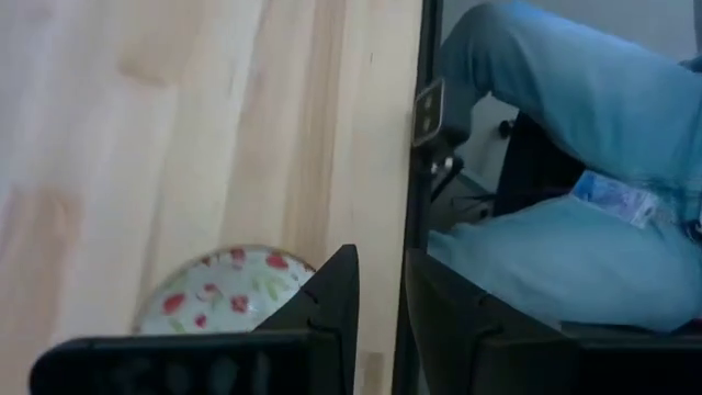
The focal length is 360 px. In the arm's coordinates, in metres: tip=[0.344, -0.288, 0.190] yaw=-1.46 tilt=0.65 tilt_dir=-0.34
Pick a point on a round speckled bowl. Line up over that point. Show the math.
Round speckled bowl: at (225, 290)
Where the gripper would land: (292, 275)
Offset right in the image: about -0.051 m
Offset up in the image: about -0.010 m
Image right, in the arm's axes = (cos(yaw), sin(yaw)) = (cos(-1.46), sin(-1.46)) = (0.111, -0.994)
Image up, in the arm's axes = (-sin(yaw), cos(yaw)) = (0.994, 0.111)
Move = offset right * image right + offset up * image up = -0.051 * (0.111, -0.994) + (-0.010) * (0.994, 0.111) = (-0.016, 0.050) m
New position = tip + move = (0.344, -0.288) + (-0.016, 0.050) = (0.328, -0.238) m
Distance to move = sqrt((-0.016)^2 + 0.050^2) = 0.052 m
Already lined up (within 0.02 m)? 0.052 >= 0.02, so no
